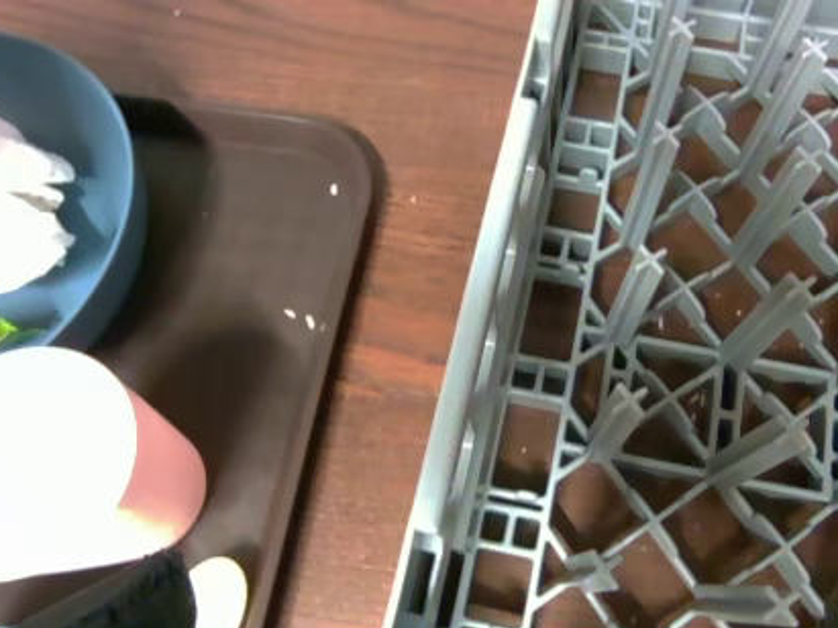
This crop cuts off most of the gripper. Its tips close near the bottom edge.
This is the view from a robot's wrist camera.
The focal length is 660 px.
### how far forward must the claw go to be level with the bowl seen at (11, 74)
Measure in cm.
28.1 cm

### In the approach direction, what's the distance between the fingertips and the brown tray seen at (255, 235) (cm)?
26.0 cm

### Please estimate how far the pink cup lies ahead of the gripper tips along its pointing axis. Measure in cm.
10.2 cm

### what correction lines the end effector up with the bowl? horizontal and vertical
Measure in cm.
left by 24.7 cm / up by 6.7 cm

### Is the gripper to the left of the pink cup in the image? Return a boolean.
false

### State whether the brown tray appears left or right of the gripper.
left

